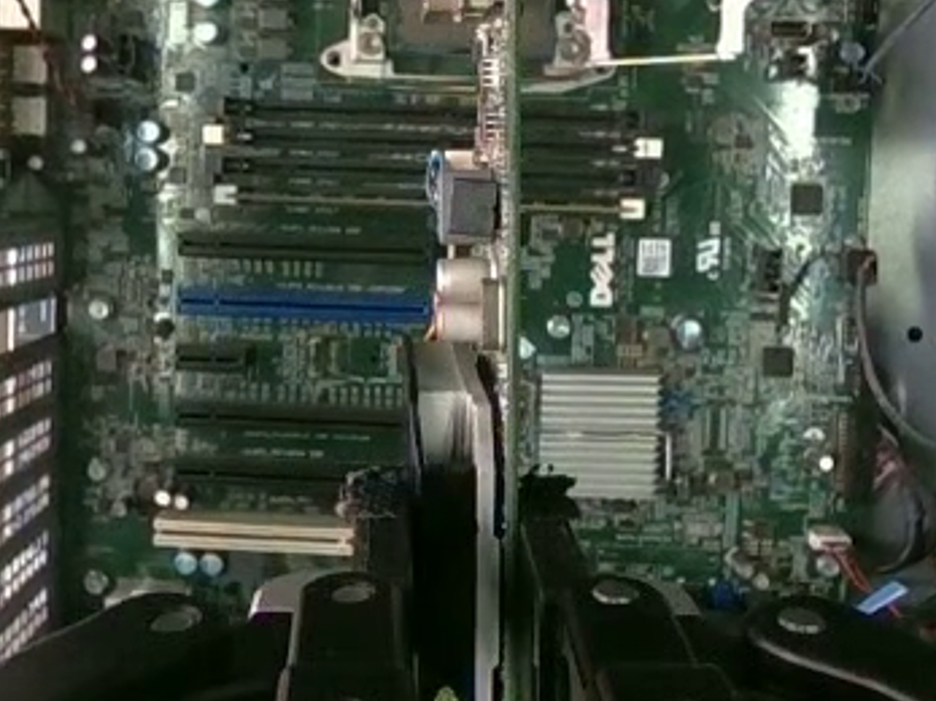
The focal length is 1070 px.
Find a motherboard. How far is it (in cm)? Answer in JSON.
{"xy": [279, 101], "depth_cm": 37.5}
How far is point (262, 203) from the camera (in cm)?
37.7
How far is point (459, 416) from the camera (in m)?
0.147
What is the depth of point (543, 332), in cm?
37.8
